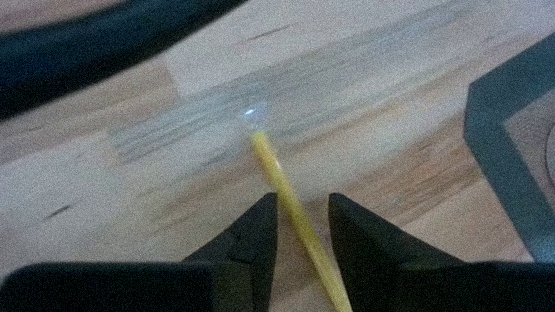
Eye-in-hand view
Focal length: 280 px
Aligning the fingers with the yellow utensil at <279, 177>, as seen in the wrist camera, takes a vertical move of 6 mm up.
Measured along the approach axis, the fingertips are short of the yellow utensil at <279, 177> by 16 mm.
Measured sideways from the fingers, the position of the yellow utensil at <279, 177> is 10 mm left.
